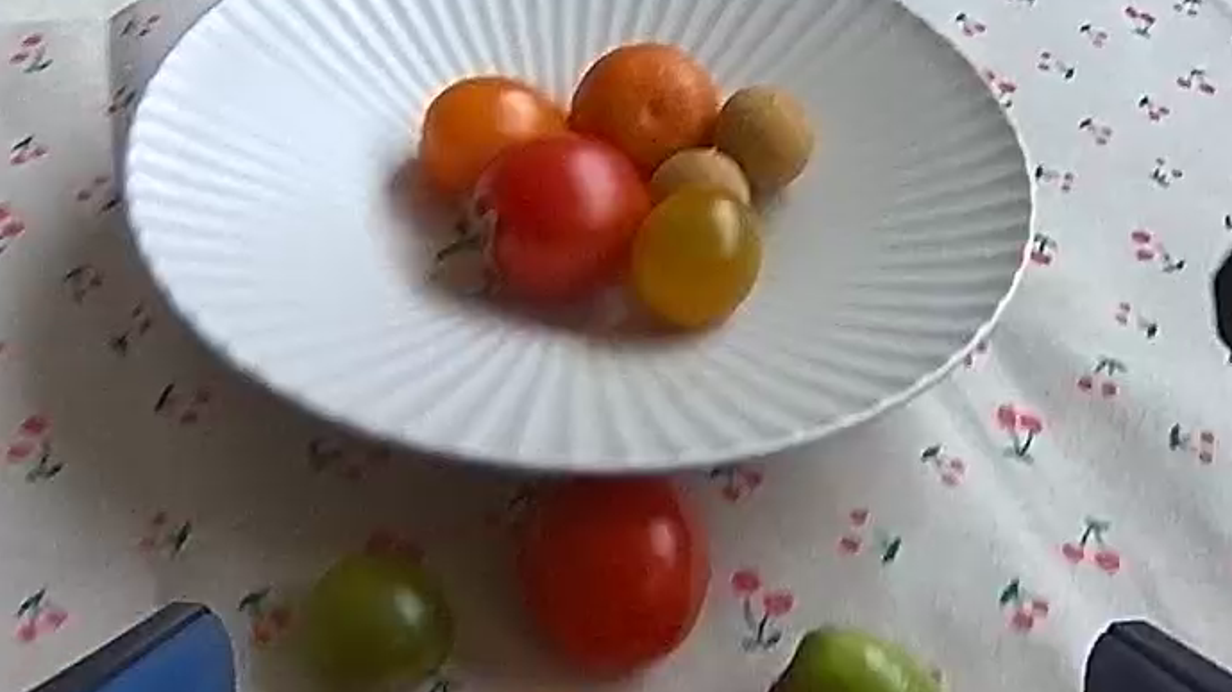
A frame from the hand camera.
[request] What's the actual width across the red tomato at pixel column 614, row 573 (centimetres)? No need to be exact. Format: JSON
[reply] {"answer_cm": 4}
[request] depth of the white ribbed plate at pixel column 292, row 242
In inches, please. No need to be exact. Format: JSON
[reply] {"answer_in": 11}
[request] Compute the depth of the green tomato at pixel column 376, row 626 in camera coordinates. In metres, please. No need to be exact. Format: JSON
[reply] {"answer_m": 0.23}
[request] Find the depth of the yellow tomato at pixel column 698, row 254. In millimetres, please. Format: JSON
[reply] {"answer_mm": 287}
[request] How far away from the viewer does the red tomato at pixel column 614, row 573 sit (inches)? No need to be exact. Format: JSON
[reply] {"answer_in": 9}
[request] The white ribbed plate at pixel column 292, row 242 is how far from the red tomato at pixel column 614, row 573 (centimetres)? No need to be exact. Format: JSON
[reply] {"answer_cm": 11}
